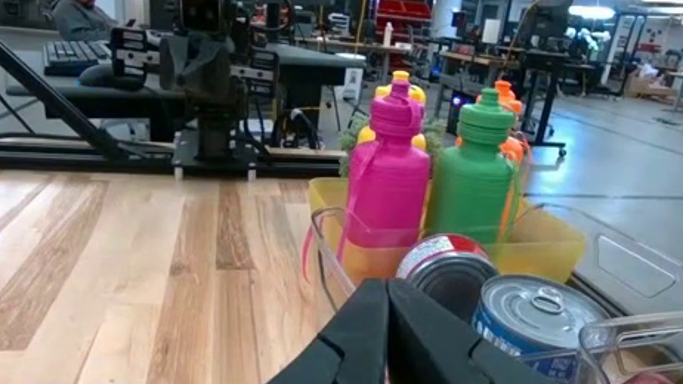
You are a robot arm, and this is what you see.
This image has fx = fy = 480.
Q1. Depth-wise, which is further back, point x=312, y=364 or point x=334, y=172?
A1. point x=334, y=172

Q2. I'm trying to tell which is farther from the camera, point x=153, y=124 or point x=286, y=161.
A2. point x=153, y=124

Q3. depth of point x=6, y=383
A3. 0.306 m

Q4. Nearer to camera: point x=252, y=225, or point x=561, y=112?
A4. point x=252, y=225

Q5. How far is point x=252, y=225 from point x=312, y=364?
A5. 0.530 m

